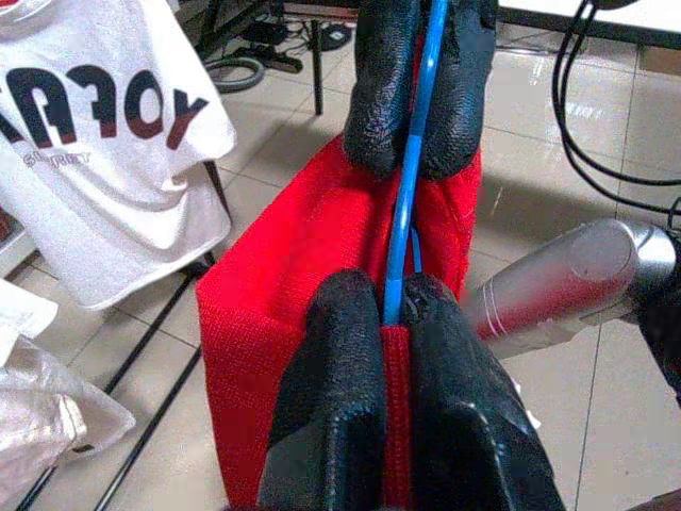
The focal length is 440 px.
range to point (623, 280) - 13.1 inches
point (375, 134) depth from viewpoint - 3.9 inches
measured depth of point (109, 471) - 33.1 inches
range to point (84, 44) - 22.1 inches
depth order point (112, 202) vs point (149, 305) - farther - Point (149, 305)
